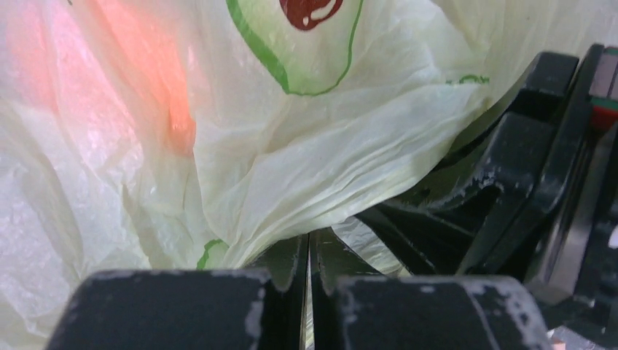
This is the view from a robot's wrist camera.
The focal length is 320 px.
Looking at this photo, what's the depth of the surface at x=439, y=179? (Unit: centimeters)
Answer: 11.0 centimeters
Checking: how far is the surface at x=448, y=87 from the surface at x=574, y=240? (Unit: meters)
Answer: 0.067 meters
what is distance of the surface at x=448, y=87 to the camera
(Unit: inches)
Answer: 4.4 inches
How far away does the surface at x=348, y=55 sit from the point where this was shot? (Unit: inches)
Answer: 4.6 inches
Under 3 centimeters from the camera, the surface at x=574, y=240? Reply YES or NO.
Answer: NO
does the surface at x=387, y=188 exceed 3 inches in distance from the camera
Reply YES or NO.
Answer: YES
